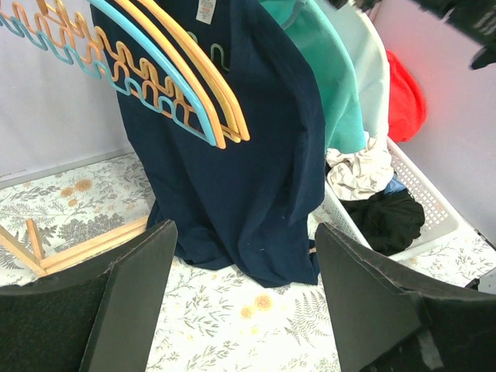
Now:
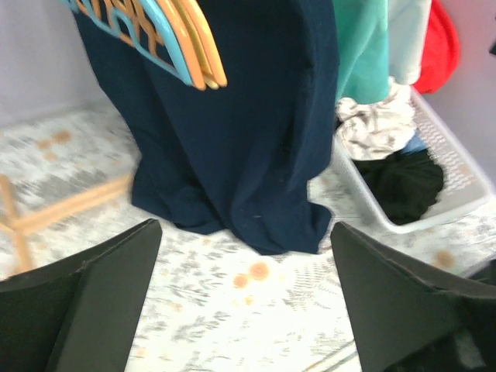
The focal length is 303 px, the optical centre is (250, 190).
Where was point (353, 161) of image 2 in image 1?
[341, 201]
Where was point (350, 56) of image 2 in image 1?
[333, 119]
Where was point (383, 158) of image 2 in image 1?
[367, 198]
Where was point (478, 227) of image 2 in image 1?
[456, 258]
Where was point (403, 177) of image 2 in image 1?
[386, 214]
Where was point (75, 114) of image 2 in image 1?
[95, 165]
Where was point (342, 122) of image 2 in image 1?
[331, 167]
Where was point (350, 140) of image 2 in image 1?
[338, 183]
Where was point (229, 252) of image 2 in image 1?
[235, 285]
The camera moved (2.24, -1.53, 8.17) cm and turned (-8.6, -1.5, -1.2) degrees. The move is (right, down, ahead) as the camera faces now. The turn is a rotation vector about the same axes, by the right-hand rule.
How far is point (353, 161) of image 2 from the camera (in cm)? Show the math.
Same point in image 1: (341, 201)
Lens distortion: small
Without the rotation = (341, 201) rotated by (8.6, 1.5, 1.2) degrees = (350, 157)
Shift in y = 157 - 161 = -4 px, too small to triangulate
Estimated depth ~ 65.2 cm
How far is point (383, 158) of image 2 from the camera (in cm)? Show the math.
Same point in image 1: (367, 198)
Lens distortion: small
Without the rotation = (367, 198) rotated by (8.6, 1.5, 1.2) degrees = (377, 155)
Shift in x = 377 - 383 = -6 px, too small to triangulate
Estimated depth ~ 63.3 cm
